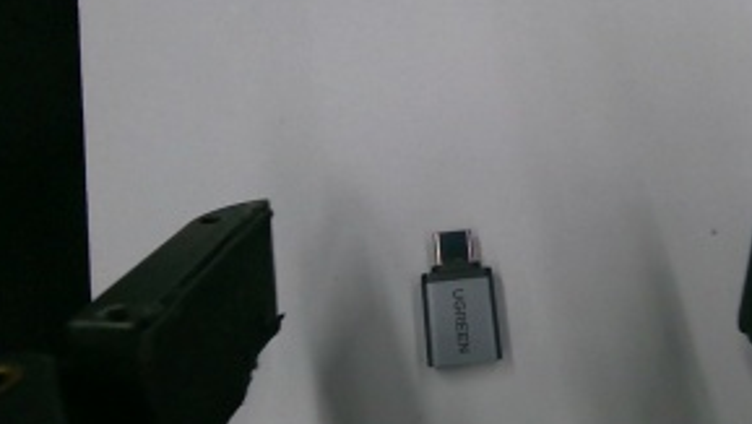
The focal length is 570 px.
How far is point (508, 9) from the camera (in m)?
0.14
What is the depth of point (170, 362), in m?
0.06
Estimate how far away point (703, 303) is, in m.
0.12
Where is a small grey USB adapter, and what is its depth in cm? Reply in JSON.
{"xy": [459, 284], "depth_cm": 11.0}
